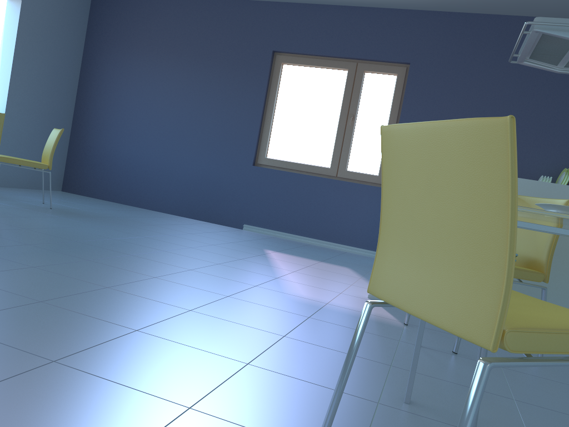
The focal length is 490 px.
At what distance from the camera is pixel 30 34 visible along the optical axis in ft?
17.5

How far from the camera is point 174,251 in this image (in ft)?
10.6

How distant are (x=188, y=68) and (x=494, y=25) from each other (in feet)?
10.7

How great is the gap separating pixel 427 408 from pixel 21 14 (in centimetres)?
561

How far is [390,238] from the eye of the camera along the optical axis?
3.41 ft

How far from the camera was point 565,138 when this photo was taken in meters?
4.48

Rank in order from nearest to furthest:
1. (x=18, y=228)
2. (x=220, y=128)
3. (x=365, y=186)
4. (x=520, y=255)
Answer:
(x=520, y=255) < (x=18, y=228) < (x=365, y=186) < (x=220, y=128)

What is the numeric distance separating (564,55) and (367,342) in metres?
2.14

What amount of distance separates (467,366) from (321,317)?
629 millimetres

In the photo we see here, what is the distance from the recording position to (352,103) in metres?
5.12

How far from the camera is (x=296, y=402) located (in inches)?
49.2

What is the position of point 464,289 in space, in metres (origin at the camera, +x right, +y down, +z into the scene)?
(0.31, 0.13, 0.84)

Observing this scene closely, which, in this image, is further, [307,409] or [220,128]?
[220,128]

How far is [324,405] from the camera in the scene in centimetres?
127

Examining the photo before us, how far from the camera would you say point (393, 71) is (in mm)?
4990

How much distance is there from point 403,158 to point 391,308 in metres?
1.80

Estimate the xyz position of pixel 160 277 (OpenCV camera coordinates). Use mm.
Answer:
(-602, 308, 2388)

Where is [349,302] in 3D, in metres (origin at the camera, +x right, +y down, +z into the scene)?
(0.34, 0.47, 2.58)

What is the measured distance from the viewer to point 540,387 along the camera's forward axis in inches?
68.4

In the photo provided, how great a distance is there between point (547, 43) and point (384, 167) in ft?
7.51

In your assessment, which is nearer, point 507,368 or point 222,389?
point 222,389

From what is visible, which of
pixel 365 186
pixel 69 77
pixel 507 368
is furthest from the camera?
pixel 69 77

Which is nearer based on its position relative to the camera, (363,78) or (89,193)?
(363,78)
